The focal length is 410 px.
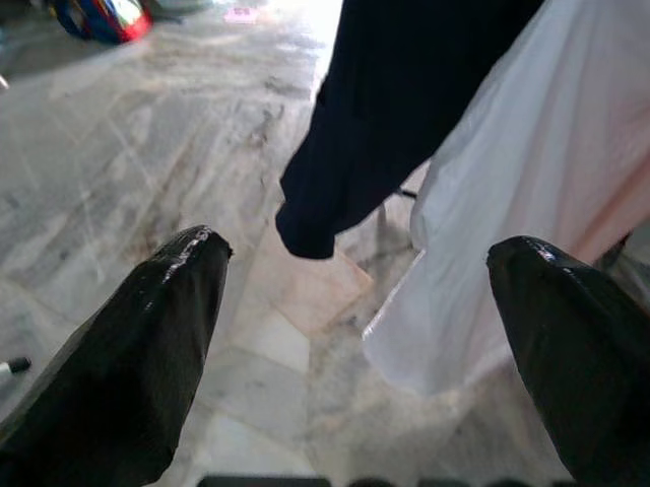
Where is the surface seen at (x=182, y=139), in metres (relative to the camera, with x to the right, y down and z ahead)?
(-0.416, -0.295, 1.209)

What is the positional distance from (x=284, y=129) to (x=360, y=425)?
0.86 meters

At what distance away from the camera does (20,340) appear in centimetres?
81.9

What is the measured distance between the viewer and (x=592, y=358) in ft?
0.22

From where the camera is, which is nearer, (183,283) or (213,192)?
(183,283)

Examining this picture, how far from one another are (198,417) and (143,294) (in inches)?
30.22

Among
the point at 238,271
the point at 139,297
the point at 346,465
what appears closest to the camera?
the point at 139,297

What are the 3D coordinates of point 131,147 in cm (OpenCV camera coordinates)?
(-55.0, -26.5, 117.8)

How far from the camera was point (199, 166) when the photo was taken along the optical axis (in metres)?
1.14

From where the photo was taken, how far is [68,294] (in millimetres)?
879

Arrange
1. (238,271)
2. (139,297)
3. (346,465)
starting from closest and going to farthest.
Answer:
1. (139,297)
2. (346,465)
3. (238,271)

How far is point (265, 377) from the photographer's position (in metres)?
0.79

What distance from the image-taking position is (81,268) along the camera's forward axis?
918 mm

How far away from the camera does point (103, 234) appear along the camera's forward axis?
977 millimetres

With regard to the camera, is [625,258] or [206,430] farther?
[625,258]

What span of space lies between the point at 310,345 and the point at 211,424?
228 millimetres

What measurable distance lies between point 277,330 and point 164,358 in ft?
2.63

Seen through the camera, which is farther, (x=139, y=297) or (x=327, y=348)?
(x=327, y=348)

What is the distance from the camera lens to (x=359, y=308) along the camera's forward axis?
0.88 metres

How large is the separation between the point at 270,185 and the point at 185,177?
23.0 cm

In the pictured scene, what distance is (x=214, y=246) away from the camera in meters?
0.09

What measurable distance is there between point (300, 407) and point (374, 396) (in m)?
0.14

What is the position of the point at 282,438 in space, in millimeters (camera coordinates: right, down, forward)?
(-74, 347, 728)
